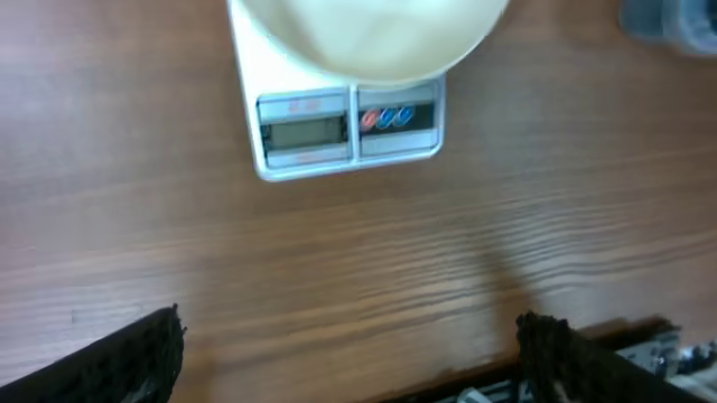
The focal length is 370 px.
**how far from the scale located at (329, 127) are the gripper tips right now
Round it.**
8 in, roughly.

